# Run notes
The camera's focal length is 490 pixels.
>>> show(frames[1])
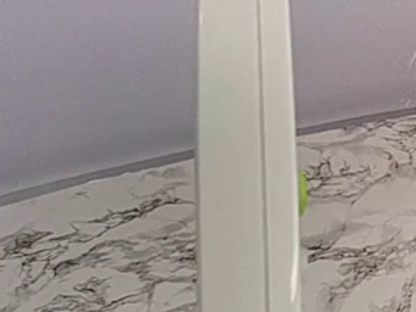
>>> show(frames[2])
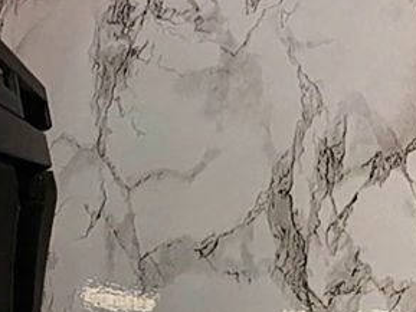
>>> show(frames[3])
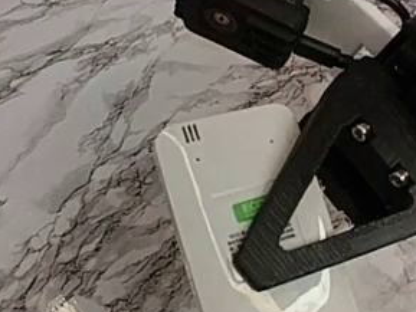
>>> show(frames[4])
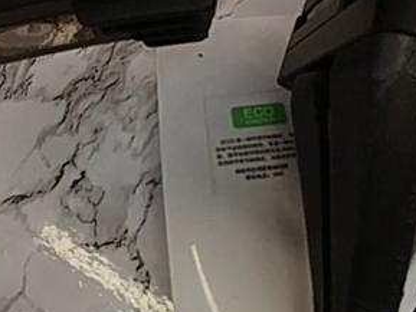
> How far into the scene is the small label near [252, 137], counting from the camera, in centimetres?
13 centimeters.
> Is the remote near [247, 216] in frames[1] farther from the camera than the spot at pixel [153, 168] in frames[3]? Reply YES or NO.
NO.
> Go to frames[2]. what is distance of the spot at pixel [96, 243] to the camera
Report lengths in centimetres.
27 centimeters.
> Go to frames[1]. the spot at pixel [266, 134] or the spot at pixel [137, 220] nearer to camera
The spot at pixel [266, 134].
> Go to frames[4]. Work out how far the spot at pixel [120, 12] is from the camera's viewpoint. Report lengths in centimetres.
7 centimeters.
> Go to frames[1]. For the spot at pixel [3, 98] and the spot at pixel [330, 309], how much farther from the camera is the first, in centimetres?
8 centimeters.
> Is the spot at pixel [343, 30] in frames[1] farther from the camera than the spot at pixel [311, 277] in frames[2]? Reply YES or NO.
YES.
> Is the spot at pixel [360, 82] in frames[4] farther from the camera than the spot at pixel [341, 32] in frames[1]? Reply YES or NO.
NO.
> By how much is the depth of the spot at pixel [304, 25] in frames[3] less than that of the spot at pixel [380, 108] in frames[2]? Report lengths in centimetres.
6 centimeters.
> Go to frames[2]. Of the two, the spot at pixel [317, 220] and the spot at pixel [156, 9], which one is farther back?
The spot at pixel [156, 9].
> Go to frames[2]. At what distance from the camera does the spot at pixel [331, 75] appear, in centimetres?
27 centimeters.
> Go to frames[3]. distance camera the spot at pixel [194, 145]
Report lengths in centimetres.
17 centimeters.
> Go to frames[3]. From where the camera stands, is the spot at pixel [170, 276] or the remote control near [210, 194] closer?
The remote control near [210, 194].
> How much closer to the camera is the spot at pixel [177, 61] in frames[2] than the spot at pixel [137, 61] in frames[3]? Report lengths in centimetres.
17 centimeters.
